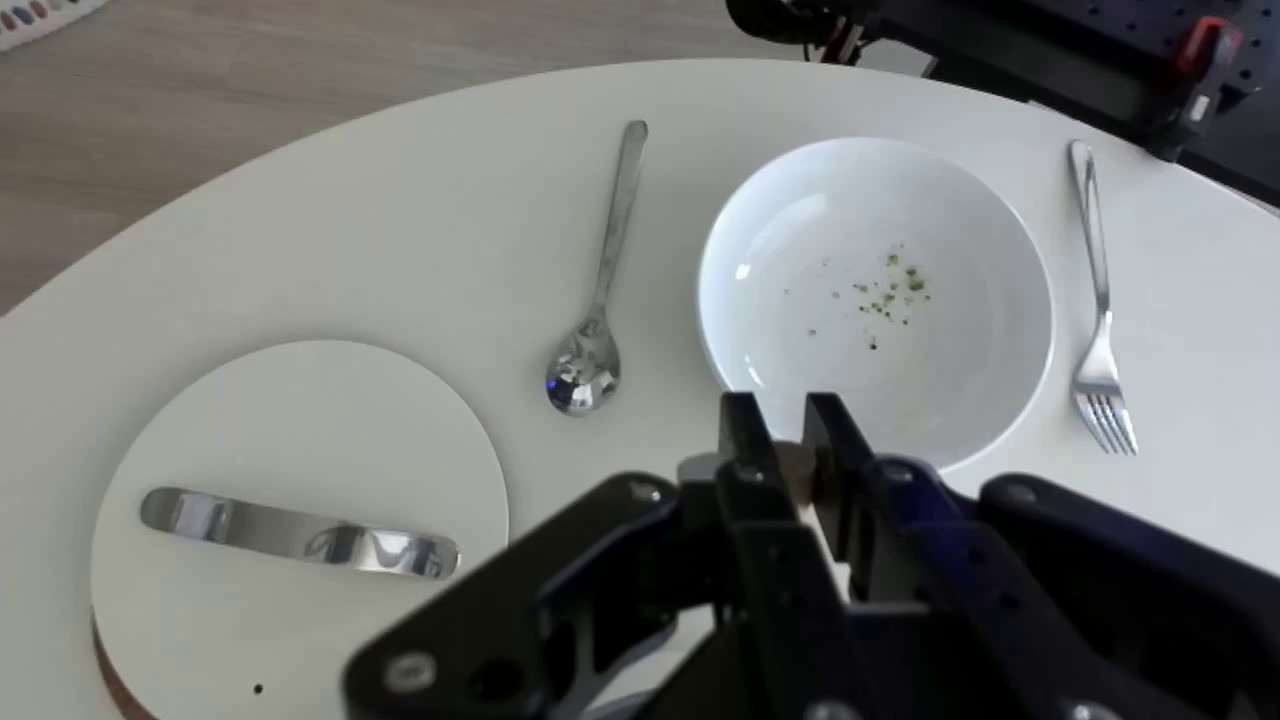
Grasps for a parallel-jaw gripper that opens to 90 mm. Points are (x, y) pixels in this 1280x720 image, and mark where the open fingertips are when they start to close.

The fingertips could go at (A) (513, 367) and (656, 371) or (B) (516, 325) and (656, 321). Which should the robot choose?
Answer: A

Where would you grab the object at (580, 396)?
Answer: [[531, 368], [639, 376]]

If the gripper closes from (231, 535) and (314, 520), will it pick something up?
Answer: No

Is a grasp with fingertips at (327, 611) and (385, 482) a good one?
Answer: Yes

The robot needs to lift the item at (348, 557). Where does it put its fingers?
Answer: [[270, 574], [297, 488]]

